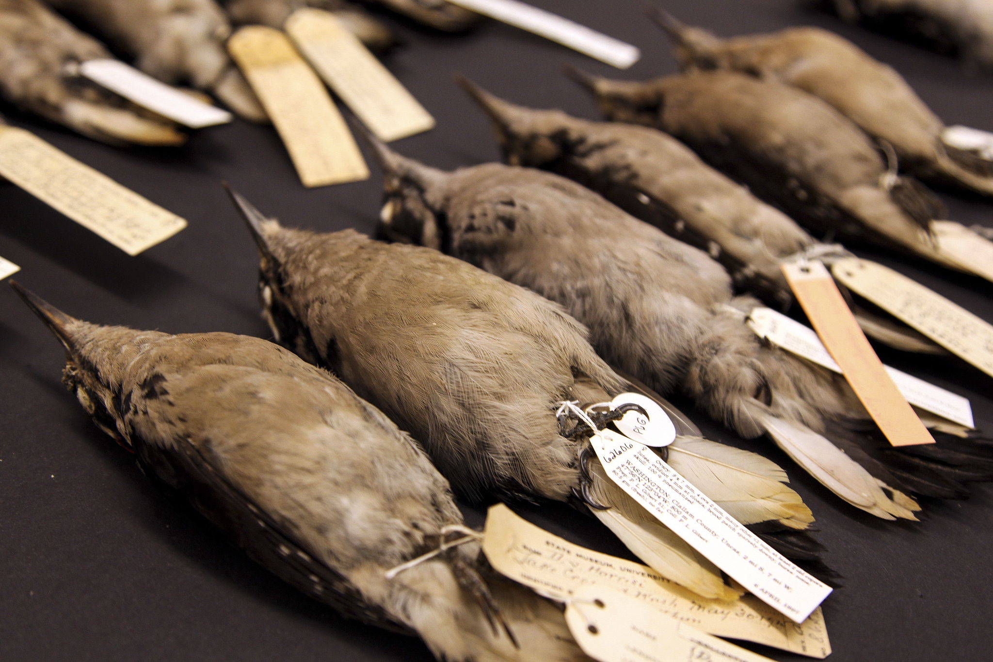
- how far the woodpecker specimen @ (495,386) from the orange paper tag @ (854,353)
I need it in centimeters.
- approx 12.1 centimeters
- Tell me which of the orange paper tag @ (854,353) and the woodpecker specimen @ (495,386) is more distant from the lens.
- Probably the orange paper tag.
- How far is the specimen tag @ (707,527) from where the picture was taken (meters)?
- Maybe 0.226 meters.
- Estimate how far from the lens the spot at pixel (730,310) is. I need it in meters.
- 0.287 meters from the camera.
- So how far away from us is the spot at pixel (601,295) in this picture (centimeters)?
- About 28.0 centimeters from the camera.
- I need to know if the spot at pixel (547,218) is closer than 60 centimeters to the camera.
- Yes
